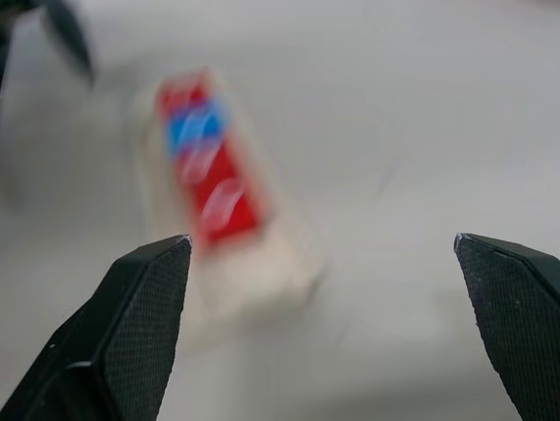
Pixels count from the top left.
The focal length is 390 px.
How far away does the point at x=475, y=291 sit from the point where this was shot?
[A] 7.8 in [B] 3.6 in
B

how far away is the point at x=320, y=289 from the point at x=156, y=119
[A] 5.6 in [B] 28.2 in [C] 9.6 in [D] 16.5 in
A

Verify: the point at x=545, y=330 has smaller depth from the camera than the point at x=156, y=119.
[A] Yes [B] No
A

